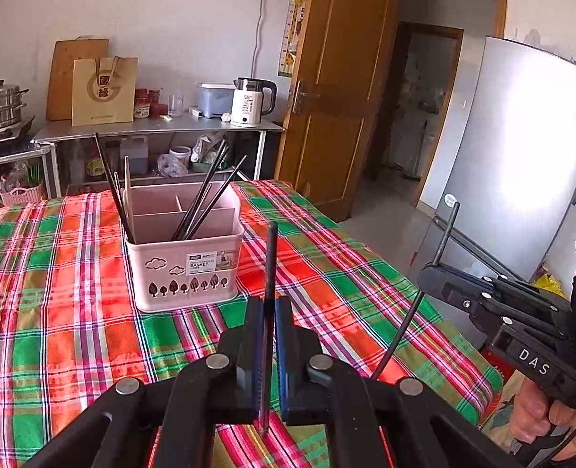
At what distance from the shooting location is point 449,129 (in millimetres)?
2425

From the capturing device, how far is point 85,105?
97.8cm

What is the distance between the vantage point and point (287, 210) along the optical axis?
0.678 metres

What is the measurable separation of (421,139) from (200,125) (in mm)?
3550

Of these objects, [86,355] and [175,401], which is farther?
[86,355]

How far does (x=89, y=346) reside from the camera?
0.270 m

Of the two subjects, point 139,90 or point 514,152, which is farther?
point 139,90

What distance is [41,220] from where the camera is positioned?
1.432 feet

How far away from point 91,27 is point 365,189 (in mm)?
2869

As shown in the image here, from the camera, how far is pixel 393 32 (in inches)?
60.97

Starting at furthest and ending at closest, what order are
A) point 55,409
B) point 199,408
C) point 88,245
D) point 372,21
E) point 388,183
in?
point 388,183, point 372,21, point 88,245, point 55,409, point 199,408

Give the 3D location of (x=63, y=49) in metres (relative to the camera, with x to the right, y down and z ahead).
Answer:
(-1.121, -0.938, 0.907)

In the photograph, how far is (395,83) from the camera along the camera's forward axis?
2.925 meters

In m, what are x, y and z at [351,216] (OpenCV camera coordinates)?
(0.535, -0.143, 2.407)

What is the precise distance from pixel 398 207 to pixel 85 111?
2779mm

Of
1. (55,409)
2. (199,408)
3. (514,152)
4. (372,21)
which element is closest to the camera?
(199,408)

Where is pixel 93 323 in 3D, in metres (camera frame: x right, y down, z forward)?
(-0.245, 0.116, 0.298)

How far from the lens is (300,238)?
57.4 centimetres

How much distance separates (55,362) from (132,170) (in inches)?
54.43

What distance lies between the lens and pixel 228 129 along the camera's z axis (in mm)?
1244

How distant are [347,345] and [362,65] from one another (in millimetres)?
1710

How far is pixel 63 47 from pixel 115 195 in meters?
1.450

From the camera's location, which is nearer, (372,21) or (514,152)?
(514,152)
